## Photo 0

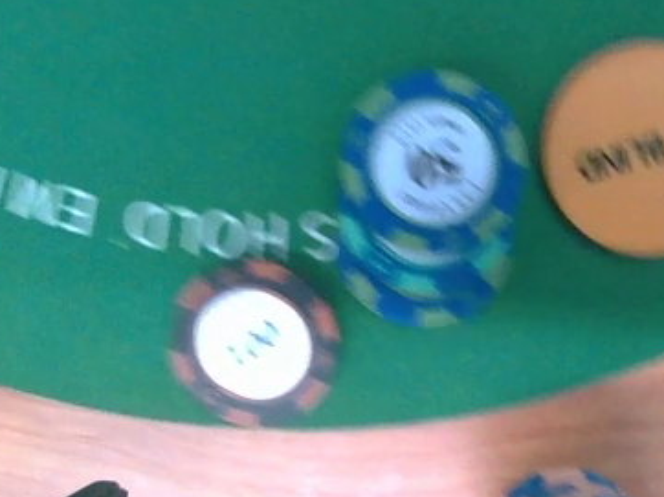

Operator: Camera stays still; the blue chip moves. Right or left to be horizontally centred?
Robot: Left.
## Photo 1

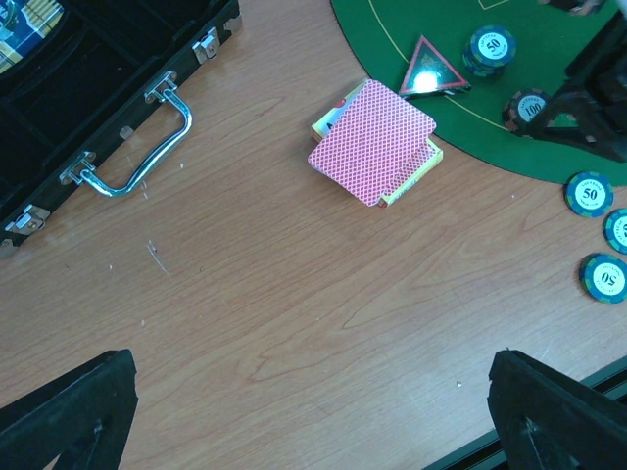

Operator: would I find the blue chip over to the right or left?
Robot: Right.
